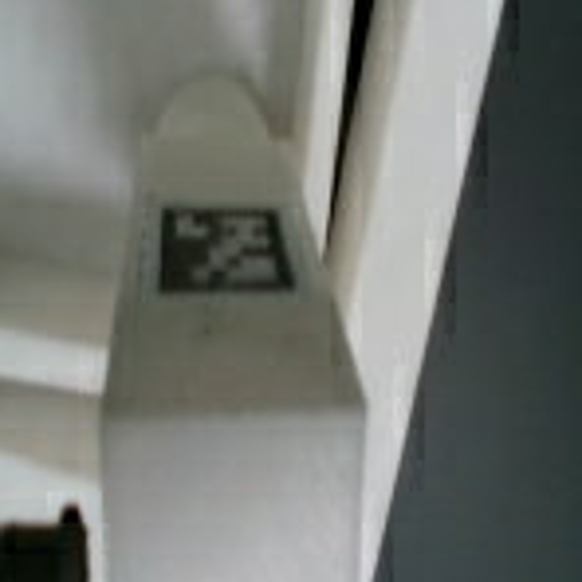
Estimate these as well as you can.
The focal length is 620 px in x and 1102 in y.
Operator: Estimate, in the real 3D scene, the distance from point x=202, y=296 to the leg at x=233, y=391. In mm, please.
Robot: about 16 mm
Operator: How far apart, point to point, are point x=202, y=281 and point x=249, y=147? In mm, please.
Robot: about 41 mm
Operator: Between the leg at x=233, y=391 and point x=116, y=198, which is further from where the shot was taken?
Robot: point x=116, y=198
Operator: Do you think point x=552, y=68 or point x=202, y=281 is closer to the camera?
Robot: point x=202, y=281
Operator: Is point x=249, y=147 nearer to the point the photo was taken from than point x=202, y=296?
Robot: no
